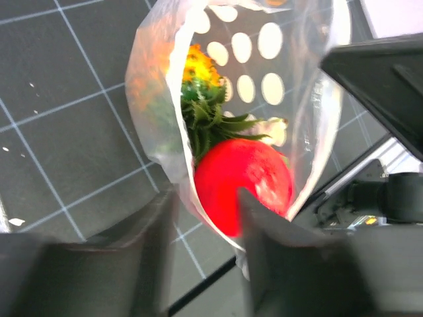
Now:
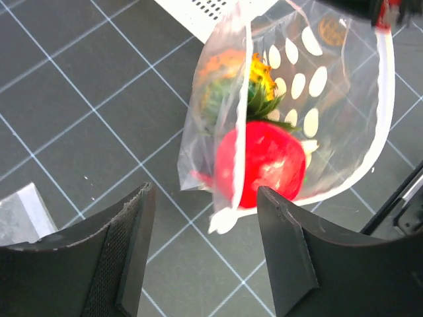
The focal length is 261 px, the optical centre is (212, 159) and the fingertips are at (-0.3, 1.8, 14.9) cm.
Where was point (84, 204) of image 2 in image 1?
[23, 115]
